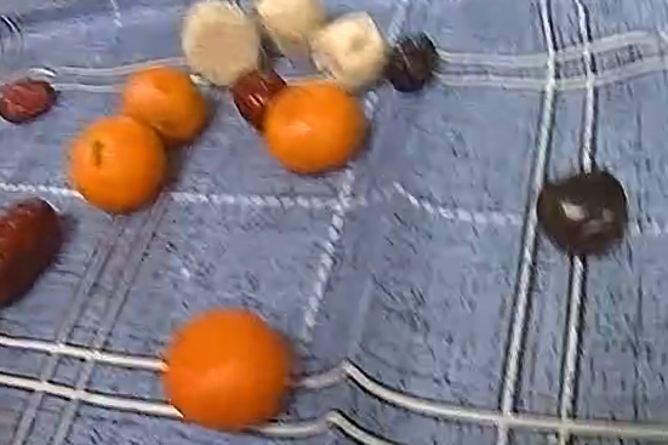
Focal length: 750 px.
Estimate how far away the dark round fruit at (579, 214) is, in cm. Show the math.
Real span ≈ 2.7 cm
Opposite edges: (538, 220), (628, 209)
Apparent span = √((628 − 538)² + (220 − 209)²) = 91 px
Depth = focal length × real span ÷ apparent span = 750 × 2.7 ÷ 91 = 22.3 cm
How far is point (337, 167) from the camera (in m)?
0.262
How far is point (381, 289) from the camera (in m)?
0.223
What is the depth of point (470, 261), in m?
0.227
